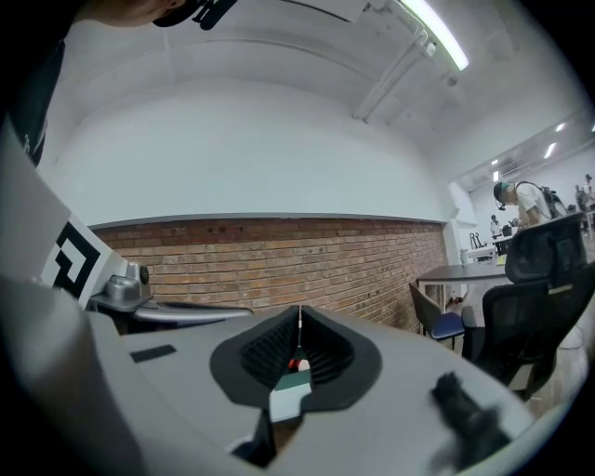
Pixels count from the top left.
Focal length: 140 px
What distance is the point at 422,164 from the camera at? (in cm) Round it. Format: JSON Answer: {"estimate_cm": 184}
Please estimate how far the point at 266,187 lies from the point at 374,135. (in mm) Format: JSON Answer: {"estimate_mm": 1640}
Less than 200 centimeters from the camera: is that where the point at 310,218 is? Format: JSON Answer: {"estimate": true}
